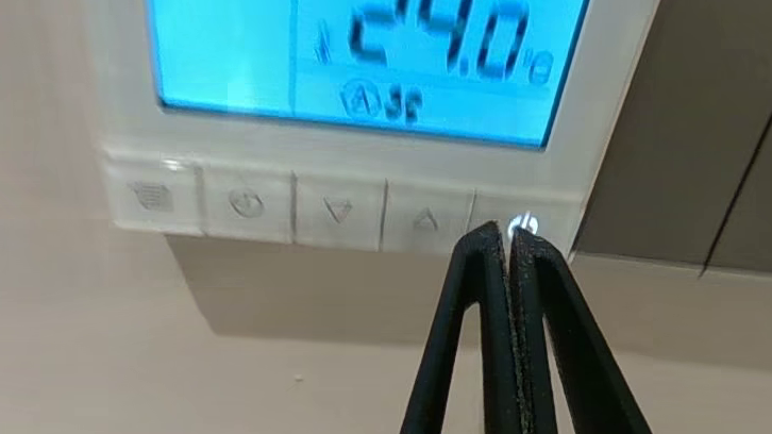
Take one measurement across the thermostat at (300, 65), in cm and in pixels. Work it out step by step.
Real span ≈ 8.6 cm
Edges: (93, 65), (635, 65)
Span in the image = 635 - 93 = 542 px
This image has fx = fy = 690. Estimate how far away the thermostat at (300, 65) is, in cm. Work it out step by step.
Distance = focal length × real span / span in the image = 690 × 8.6 / 542 = 10.9 cm
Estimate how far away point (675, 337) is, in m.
0.177
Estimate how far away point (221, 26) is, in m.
0.105
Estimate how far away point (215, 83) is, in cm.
11.0
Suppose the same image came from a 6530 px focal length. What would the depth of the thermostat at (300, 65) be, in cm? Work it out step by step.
Distance = focal length × real span / span in the image = 6530 × 8.6 / 542 = 103.6 cm
